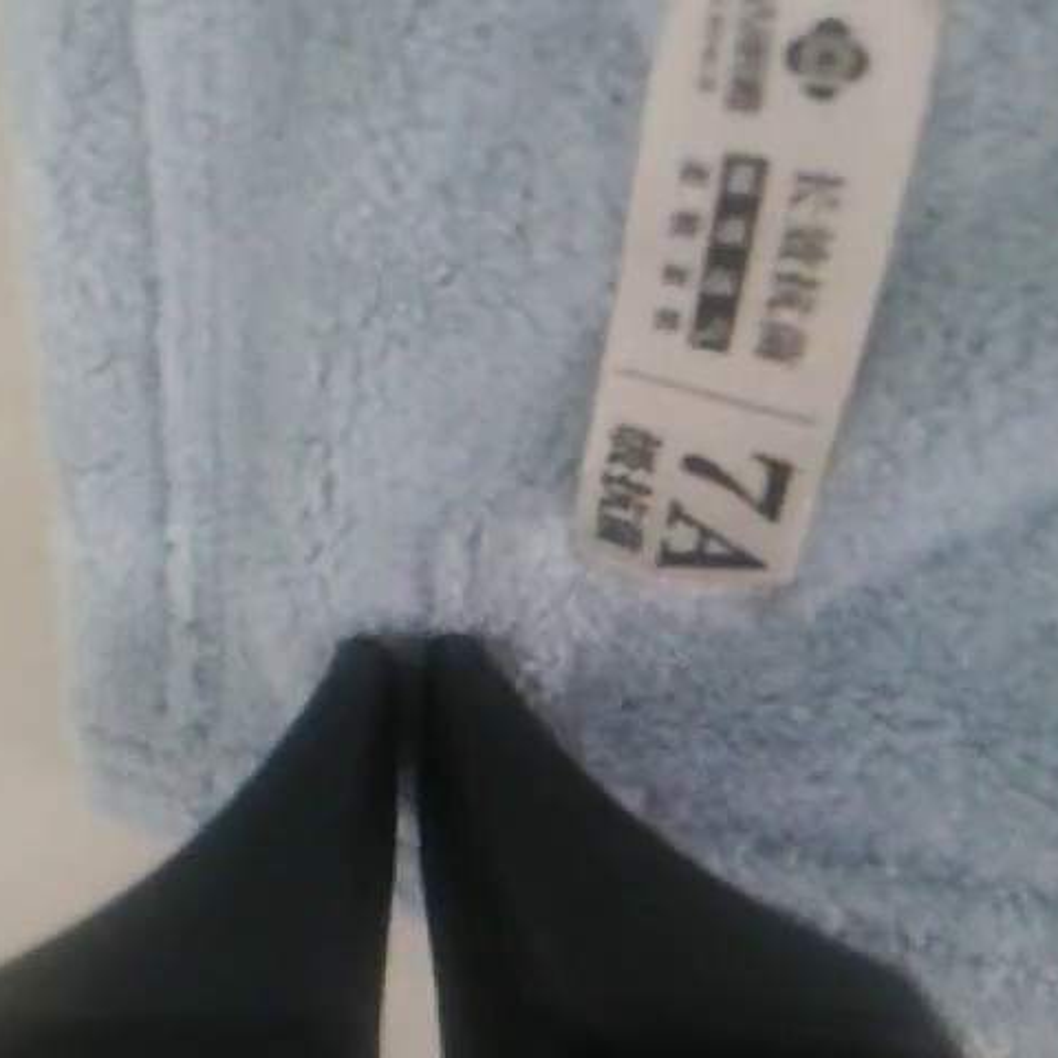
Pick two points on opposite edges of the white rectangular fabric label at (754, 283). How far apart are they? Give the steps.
True size ≈ 2.0 cm
Opposite edges: (621, 259), (873, 306)
Size in the image = √((873 - 621)² + (306 - 259)²) = 256 px
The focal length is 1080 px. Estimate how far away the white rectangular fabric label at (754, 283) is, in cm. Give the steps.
Distance from the camera = focal length × true size / size in the image = 1080 × 2.0 / 256 = 8.4 cm
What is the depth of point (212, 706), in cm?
14.1
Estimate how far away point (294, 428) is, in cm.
11.8
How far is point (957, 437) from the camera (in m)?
0.091
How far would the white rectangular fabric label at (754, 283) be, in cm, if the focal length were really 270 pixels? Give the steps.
Distance from the camera = focal length × true size / size in the image = 270 × 2.0 / 256 = 2.1 cm
